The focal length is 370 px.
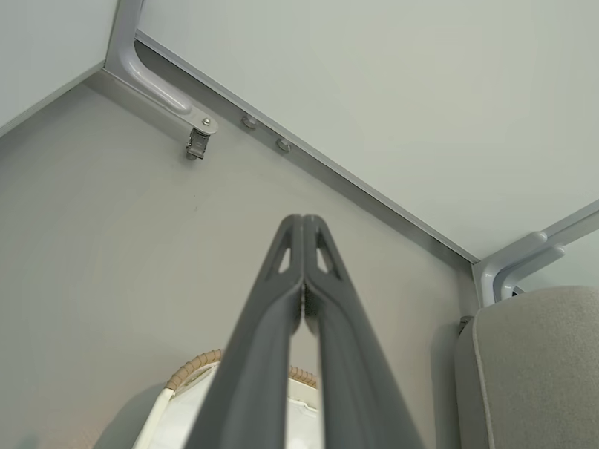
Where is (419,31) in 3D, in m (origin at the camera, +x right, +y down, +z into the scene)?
(0.194, -0.313, 0.570)

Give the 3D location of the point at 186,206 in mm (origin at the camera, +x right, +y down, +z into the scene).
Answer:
(-192, -32, 617)

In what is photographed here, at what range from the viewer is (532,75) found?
1.921ft

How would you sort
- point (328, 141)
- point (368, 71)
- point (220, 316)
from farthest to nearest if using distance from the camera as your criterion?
point (328, 141)
point (368, 71)
point (220, 316)

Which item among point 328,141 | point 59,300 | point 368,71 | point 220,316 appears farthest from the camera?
point 328,141

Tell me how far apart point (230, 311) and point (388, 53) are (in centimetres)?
49.9

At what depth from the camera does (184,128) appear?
70.6 cm

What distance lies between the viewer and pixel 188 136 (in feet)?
2.297

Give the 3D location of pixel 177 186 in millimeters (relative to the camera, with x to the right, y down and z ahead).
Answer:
(-212, -67, 628)

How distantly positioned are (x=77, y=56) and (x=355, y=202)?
62.8cm

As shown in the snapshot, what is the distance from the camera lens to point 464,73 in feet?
1.980

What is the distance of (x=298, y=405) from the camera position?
43.4 centimetres

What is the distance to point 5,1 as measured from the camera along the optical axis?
1.008 feet

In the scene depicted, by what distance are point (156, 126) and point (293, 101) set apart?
26.7 centimetres

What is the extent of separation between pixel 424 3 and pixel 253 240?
475 mm

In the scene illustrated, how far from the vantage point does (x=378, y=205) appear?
0.932m

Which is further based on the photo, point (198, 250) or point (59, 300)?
point (198, 250)

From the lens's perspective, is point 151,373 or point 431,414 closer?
point 151,373

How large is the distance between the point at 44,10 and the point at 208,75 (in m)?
0.352

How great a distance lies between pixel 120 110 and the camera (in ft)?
2.109

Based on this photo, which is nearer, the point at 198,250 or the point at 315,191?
the point at 198,250

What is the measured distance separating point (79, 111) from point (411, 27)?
1.867ft

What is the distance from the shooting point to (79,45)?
1.543ft
